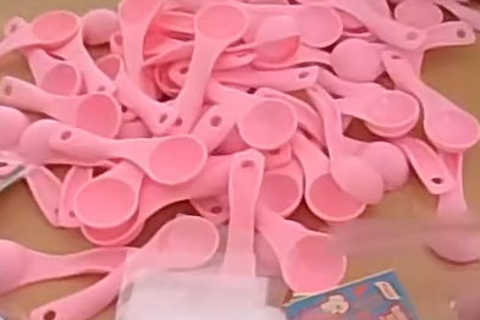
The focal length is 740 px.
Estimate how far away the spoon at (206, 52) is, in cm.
49.5
